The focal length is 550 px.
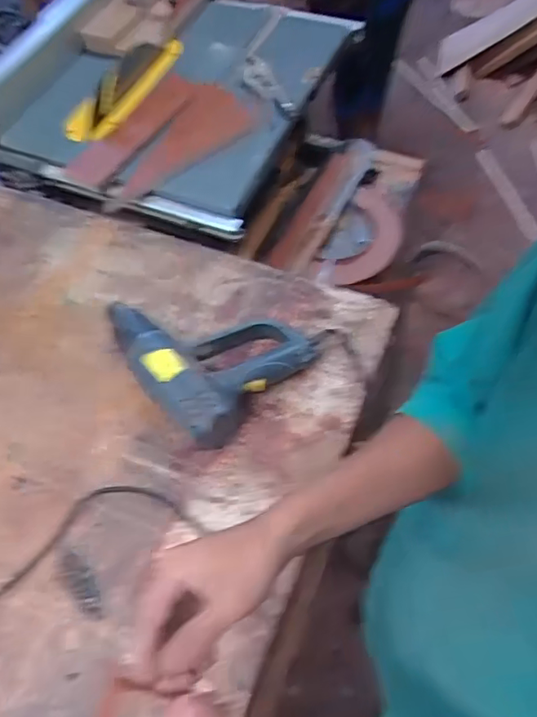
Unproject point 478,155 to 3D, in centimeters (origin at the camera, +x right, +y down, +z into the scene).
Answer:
(78.0, -75.3, 202.5)

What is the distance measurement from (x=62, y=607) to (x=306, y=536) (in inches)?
14.26

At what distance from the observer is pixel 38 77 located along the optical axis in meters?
1.105

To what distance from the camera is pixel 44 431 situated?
2.377 ft

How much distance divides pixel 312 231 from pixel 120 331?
1.937ft

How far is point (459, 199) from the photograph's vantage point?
5.952ft

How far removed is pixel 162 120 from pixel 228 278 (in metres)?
0.355

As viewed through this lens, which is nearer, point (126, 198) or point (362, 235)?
point (126, 198)

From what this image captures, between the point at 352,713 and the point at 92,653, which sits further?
the point at 352,713

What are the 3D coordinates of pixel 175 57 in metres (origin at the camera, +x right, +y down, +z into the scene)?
(-0.182, -0.591, 1.071)

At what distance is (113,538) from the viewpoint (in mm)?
649

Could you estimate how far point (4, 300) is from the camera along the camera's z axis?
84.1 cm

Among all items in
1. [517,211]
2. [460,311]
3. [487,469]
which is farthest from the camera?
[517,211]

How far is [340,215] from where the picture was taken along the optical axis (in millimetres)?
1211

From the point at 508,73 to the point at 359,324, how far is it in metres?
1.773

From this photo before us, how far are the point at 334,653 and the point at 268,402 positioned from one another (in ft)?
2.729

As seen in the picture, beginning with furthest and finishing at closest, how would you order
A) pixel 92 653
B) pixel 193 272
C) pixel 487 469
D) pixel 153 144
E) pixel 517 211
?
1. pixel 517 211
2. pixel 153 144
3. pixel 193 272
4. pixel 92 653
5. pixel 487 469

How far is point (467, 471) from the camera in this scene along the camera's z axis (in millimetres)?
432

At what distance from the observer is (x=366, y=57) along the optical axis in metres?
1.434

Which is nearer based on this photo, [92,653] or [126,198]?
[92,653]

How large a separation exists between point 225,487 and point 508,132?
6.261 ft

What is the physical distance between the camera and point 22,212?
920 millimetres

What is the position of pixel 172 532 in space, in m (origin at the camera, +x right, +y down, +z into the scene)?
(-0.114, 0.207, 0.648)
